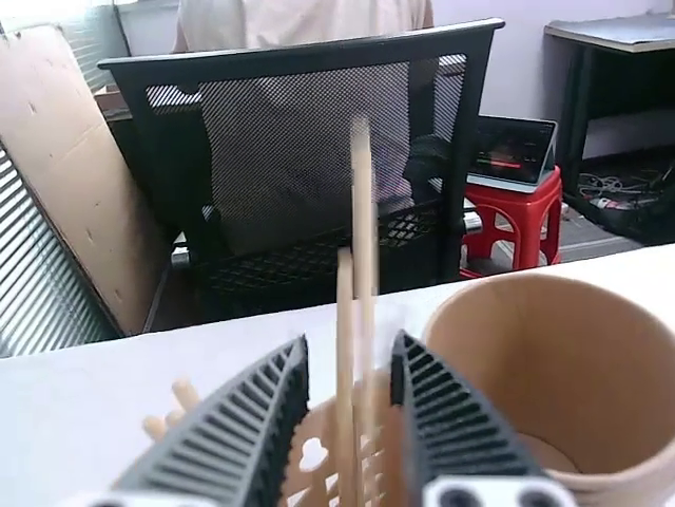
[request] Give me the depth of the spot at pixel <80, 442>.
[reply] approx. 36.2 cm
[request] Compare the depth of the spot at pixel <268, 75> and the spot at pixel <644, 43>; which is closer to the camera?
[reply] the spot at pixel <268, 75>
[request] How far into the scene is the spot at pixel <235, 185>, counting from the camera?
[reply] approx. 74.4 cm
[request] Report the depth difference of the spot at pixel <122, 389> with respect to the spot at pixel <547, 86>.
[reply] approx. -184.2 cm
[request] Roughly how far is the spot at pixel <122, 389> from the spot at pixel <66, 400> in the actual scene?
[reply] approx. 4.5 cm
